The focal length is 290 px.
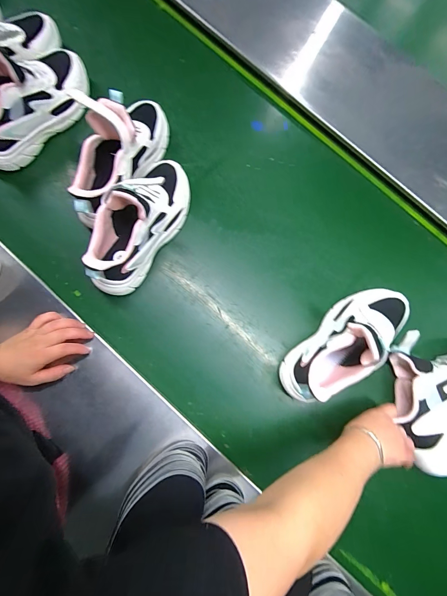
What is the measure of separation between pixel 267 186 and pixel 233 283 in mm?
201

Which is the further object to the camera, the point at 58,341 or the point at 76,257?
the point at 76,257

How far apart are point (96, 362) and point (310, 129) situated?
1.881 ft

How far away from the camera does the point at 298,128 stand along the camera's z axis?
1.856ft

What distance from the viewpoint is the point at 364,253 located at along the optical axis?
1.757 ft

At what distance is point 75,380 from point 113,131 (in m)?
0.389

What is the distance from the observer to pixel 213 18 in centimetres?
57.7

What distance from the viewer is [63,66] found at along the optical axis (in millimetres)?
514

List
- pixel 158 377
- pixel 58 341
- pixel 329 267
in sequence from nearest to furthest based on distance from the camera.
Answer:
1. pixel 58 341
2. pixel 158 377
3. pixel 329 267

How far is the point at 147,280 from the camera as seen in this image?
508 mm

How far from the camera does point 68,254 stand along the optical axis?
0.512 metres

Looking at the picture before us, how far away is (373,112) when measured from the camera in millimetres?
559

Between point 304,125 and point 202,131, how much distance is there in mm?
198

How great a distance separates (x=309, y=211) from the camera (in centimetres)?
54.8

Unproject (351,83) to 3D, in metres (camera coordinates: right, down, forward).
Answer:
(0.256, -0.428, 0.580)

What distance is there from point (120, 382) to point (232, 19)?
2.382 ft

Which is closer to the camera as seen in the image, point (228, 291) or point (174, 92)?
point (228, 291)

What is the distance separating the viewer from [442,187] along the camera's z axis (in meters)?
0.534

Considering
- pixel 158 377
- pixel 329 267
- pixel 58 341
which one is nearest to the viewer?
pixel 58 341

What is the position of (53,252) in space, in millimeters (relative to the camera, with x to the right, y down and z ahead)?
(-295, -79, 506)

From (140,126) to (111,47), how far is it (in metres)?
0.248

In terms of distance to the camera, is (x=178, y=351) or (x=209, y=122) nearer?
(x=178, y=351)

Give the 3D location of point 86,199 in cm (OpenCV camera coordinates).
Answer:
(-20.0, -14.4, 42.5)
